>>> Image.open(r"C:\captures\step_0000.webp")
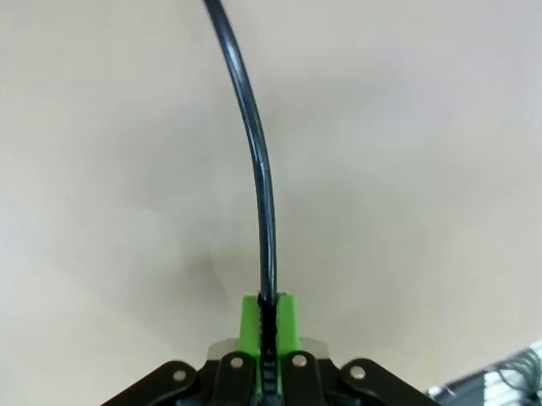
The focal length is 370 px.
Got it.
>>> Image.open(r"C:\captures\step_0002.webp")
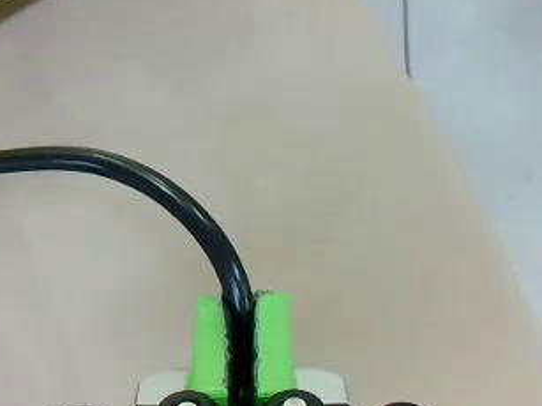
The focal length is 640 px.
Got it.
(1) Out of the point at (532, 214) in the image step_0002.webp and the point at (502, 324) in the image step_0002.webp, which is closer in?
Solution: The point at (502, 324) in the image step_0002.webp
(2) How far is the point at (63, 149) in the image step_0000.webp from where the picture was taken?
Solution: Approx. 200 millimetres
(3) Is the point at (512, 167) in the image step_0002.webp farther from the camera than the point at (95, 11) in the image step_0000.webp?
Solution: Yes
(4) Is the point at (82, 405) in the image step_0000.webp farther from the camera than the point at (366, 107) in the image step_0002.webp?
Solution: No
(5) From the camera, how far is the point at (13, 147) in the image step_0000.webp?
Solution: Approx. 200 millimetres
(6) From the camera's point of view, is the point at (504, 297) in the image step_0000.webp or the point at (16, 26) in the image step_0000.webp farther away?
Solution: The point at (504, 297) in the image step_0000.webp
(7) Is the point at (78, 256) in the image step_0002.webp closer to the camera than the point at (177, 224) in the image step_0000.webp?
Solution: No
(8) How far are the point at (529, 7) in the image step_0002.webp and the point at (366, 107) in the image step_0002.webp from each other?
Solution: Approx. 1167 millimetres
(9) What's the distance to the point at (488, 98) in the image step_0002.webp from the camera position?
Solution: Approx. 1328 millimetres
